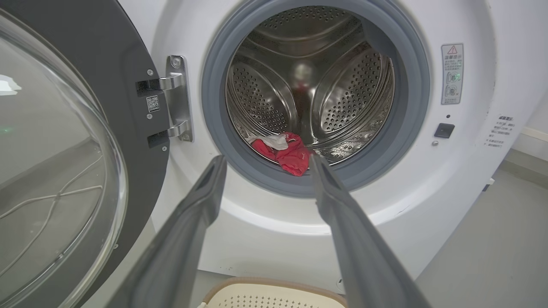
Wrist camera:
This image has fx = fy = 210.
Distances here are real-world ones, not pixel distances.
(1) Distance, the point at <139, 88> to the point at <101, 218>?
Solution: Just about 16.5 centimetres.
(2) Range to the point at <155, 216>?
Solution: It's 45.8 centimetres away.
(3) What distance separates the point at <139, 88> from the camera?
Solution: Close to 27.5 centimetres.
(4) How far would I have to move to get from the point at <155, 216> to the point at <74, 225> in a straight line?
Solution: Around 21.6 centimetres, point to point.
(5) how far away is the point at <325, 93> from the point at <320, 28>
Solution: Straight line: 19.1 centimetres.
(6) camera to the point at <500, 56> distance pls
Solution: I'd say 24.0 centimetres.
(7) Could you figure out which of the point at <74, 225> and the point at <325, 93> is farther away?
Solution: That's the point at <325, 93>.
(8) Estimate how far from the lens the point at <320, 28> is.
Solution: It's 59.4 centimetres away.
